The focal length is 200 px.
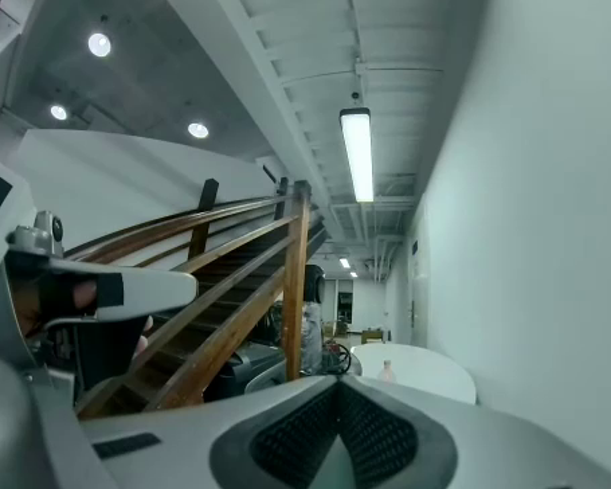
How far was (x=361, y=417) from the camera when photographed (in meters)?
0.07

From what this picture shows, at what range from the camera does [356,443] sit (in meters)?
0.07

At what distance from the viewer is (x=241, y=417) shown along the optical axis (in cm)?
5.6

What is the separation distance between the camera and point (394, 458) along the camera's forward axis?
0.04 m

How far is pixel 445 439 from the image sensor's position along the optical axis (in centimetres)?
3.5

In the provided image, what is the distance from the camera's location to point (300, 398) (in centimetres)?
7.1

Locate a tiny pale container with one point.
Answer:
(384, 370)

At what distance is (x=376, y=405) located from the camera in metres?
0.06
